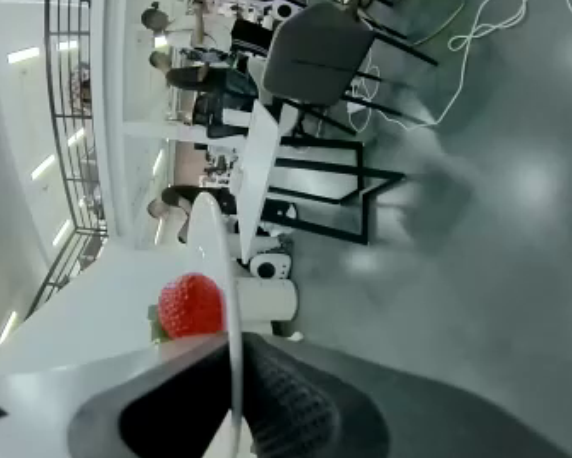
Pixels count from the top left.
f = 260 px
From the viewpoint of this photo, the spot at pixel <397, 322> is 131.8 centimeters away.
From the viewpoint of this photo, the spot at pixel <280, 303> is 244.6 centimeters away.
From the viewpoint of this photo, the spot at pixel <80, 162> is 395.8 centimeters away.
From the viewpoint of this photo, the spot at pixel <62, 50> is 257.2 centimeters away.
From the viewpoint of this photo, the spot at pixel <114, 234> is 484.7 centimeters away.
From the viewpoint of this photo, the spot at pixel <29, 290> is 513.3 centimeters away.
